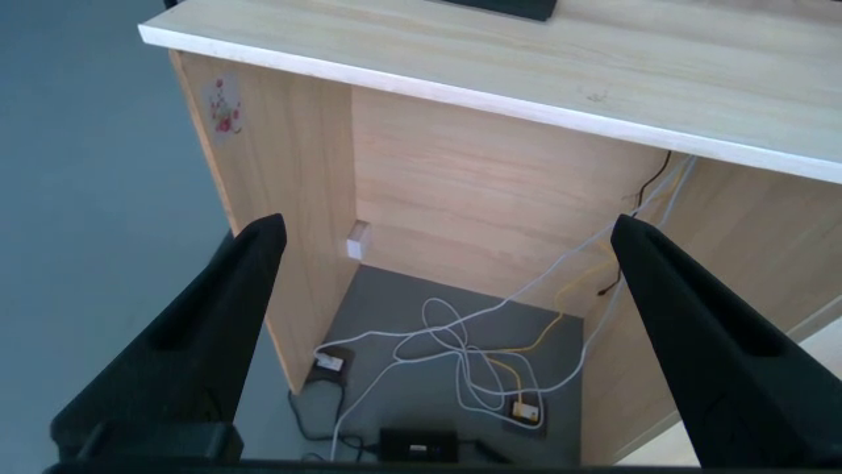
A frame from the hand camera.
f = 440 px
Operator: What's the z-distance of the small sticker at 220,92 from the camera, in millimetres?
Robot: 537 mm
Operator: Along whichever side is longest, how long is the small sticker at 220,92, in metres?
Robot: 0.072 m
